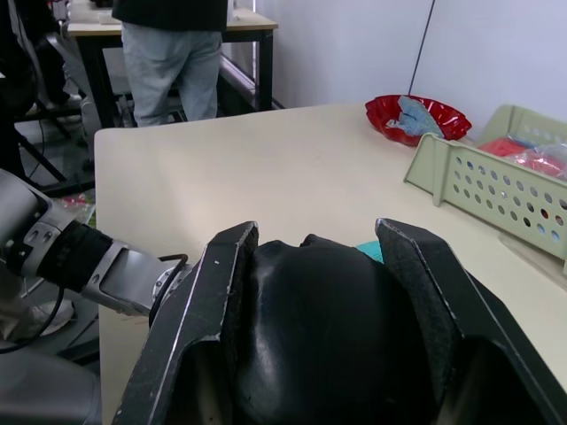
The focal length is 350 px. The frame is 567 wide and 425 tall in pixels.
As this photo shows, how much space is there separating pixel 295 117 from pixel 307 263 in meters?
0.791

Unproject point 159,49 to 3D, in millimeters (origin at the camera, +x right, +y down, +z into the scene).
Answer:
(-408, -512, 1106)

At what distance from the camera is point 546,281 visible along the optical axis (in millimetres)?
445

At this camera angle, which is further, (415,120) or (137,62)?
(137,62)

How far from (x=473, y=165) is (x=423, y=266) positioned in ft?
1.627

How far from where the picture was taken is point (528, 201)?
1.479ft

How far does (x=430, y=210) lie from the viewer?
56.0cm

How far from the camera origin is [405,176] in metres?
0.607

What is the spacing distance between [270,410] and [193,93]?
1342 millimetres

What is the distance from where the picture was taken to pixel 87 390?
472 millimetres

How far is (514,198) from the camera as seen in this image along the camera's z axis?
0.465m

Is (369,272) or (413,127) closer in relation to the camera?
(369,272)

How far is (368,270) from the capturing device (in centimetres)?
8.1

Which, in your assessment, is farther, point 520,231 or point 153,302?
point 520,231

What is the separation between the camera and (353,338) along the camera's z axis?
68 mm

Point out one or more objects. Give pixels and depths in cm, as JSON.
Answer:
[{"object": "person", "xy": [172, 45], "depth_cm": 111.2}, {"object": "red bowl", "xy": [417, 120], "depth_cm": 75.3}]

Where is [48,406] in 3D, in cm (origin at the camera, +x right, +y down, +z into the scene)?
(-29.8, 25.2, 42.4)

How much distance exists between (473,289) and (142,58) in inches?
50.49
